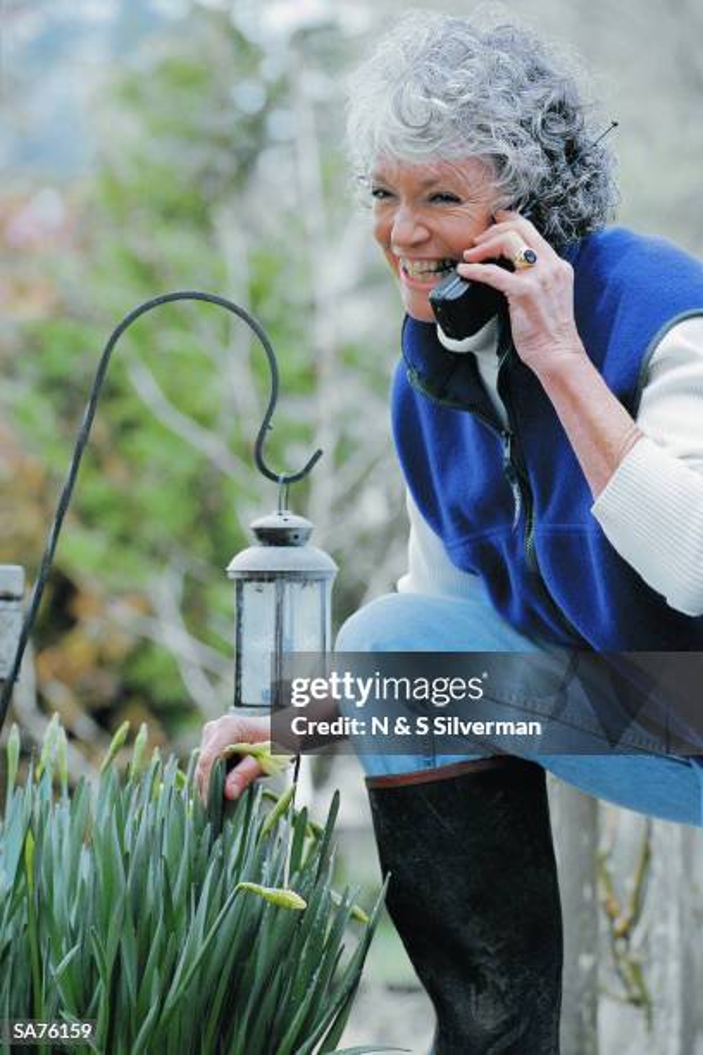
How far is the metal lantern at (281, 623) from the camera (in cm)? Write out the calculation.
Edge pixels: (258, 518), (269, 711)
Physical size ≈ 16.7 cm
Size in the image = √((269 − 258)² + (711 − 518)²) = 193 px
Focal length ≈ 3890 px
Depth = focal length × physical size ÷ size in the image = 3890 × 16.7 ÷ 193 = 336.6 cm
